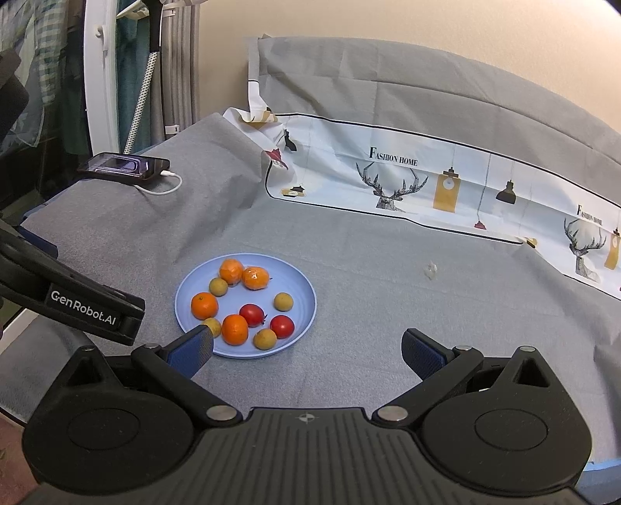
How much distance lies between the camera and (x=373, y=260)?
0.532 metres

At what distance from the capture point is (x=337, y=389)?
323 millimetres

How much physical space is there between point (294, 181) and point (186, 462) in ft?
2.487

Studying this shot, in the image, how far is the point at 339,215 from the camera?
647 mm

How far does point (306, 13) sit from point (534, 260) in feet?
3.184

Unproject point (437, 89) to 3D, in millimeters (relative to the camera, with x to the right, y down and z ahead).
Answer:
(319, -425, 579)

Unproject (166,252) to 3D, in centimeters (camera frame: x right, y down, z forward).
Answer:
(-21.5, -1.2, 40.5)

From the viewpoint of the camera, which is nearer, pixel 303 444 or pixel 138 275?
pixel 303 444

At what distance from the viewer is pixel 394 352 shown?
0.371 meters

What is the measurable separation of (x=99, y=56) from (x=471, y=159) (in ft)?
4.258

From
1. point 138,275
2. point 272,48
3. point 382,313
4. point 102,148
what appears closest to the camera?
point 138,275

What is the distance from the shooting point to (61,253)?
25.6cm

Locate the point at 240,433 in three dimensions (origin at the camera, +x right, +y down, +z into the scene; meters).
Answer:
(-0.014, 0.035, 0.050)

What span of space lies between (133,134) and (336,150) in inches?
23.35

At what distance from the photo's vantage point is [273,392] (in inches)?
12.28

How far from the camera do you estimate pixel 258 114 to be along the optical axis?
593 millimetres

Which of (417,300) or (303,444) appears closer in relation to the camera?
(303,444)

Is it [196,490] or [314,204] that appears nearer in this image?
[196,490]

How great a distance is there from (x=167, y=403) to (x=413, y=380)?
0.348 meters

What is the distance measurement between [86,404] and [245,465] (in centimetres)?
4.3

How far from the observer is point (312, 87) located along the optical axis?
0.665 metres

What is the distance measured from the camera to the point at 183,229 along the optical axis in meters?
0.435

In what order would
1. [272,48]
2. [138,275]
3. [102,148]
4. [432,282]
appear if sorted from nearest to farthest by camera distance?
[138,275]
[432,282]
[272,48]
[102,148]
